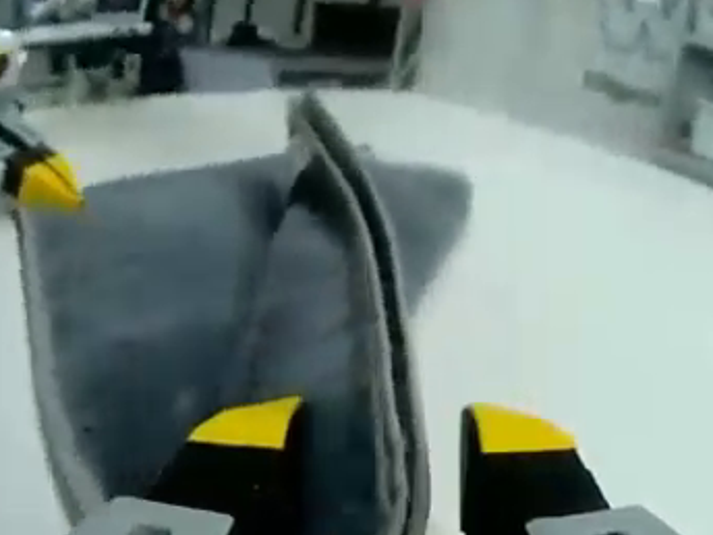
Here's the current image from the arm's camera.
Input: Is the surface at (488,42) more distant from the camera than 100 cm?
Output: yes
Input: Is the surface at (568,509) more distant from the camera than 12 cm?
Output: no
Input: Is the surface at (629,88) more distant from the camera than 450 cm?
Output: no
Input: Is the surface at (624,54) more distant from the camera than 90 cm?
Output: yes
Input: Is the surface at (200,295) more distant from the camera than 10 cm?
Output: yes
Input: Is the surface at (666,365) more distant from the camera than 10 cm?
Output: yes
